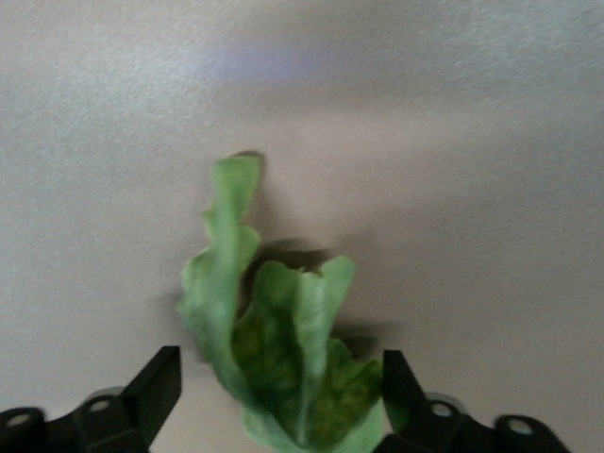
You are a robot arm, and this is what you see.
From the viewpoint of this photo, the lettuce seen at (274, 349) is one hundred twenty-four millimetres away.
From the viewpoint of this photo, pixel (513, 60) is one hundred eleven millimetres away.
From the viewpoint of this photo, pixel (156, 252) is one hundred forty-two millimetres away.
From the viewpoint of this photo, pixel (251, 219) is one hundred thirty-five millimetres away.
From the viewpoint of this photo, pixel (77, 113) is one hundred twenty-two millimetres away.
